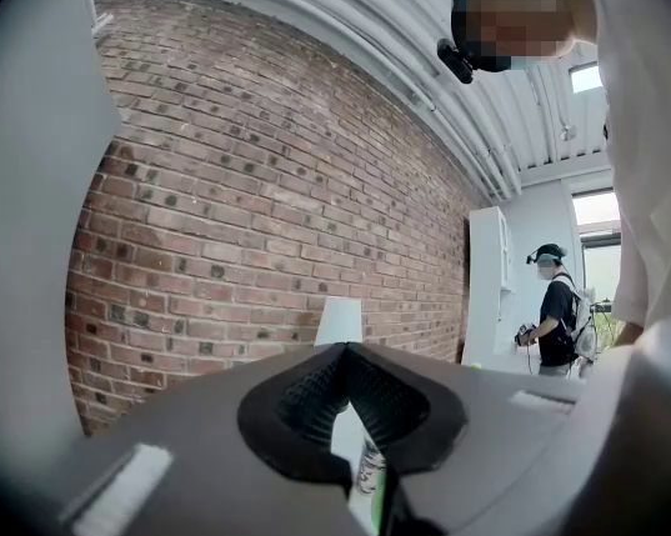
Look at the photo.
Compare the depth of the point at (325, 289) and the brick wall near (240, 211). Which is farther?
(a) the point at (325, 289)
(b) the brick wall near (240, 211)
a
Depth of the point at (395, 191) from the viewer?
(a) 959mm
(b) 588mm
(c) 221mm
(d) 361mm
a
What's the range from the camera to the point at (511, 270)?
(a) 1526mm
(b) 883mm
a
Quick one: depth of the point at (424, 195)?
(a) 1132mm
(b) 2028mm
a
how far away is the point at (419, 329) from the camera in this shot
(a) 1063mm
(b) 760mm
a
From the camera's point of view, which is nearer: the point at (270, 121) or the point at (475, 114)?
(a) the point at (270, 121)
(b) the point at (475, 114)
a
